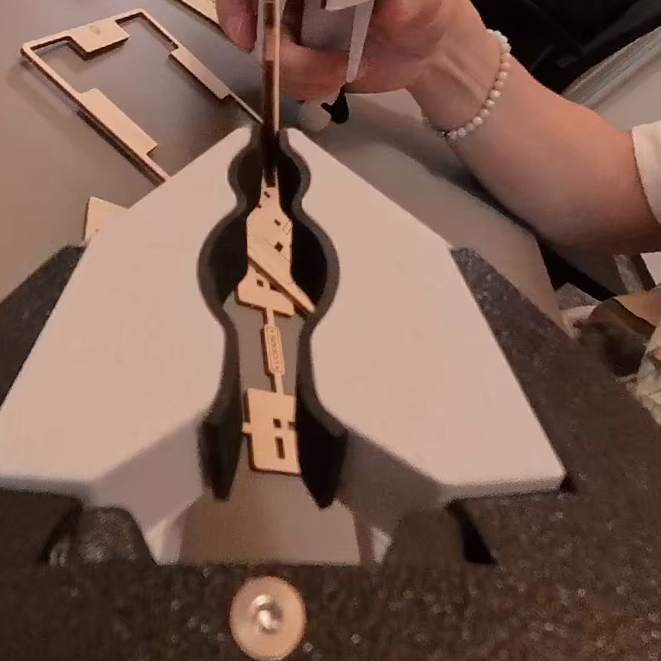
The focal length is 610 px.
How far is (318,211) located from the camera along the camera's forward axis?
0.103 metres

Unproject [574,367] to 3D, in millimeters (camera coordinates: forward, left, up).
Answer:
(84, -30, -3)

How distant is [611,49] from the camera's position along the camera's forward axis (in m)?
1.202

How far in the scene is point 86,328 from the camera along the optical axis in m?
0.081

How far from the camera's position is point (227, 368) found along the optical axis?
0.258 feet

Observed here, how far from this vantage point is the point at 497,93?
1.202 feet

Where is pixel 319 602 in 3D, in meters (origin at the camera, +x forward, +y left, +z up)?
(0.058, 0.001, -0.021)

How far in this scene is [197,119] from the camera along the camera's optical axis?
26.2 cm

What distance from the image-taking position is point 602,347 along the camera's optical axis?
16.96 inches

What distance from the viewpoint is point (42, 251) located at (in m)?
0.180

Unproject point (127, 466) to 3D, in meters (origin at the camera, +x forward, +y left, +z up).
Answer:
(0.068, 0.022, -0.013)

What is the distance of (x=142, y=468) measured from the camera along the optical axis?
0.069 m
